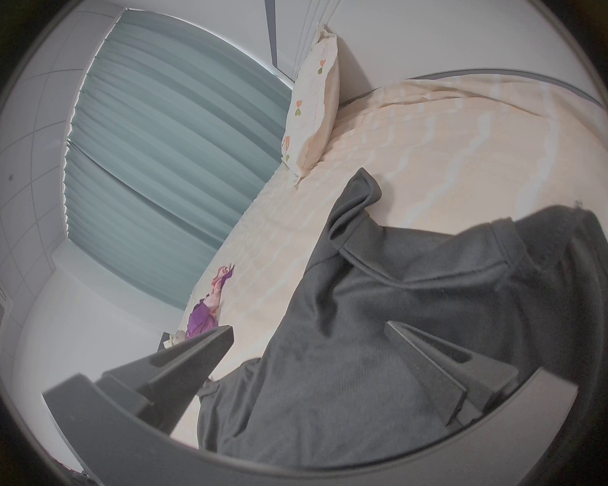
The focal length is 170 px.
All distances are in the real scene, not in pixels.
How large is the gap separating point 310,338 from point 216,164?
1524 mm

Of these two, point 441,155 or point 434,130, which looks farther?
point 434,130

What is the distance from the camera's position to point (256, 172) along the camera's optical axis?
133.8cm

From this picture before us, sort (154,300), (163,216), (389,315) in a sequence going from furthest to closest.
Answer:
(154,300), (163,216), (389,315)

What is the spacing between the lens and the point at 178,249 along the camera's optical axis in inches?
64.01

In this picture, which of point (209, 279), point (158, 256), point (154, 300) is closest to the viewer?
point (209, 279)

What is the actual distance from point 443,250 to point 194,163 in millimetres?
1651

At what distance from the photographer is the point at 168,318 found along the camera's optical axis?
81.08 inches

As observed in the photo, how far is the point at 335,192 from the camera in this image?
0.886ft

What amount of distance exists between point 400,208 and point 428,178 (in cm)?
4.5

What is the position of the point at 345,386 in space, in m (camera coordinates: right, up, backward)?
(0.030, -0.104, -0.096)

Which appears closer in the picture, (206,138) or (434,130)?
(434,130)

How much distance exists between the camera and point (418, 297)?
95 mm

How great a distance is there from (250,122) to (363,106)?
1090 millimetres

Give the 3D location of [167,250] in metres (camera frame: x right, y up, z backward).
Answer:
(-1.619, -0.088, -1.617)

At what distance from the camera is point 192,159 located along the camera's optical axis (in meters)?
1.157

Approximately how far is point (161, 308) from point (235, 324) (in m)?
2.914

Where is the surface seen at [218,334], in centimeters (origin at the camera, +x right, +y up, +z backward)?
(-4.5, -4.8, -7.5)

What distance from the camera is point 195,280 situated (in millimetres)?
1939

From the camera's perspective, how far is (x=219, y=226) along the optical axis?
5.132 feet

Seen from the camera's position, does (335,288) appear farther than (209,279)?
No

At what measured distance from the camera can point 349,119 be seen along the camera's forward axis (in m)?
0.411

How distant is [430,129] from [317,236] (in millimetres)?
225
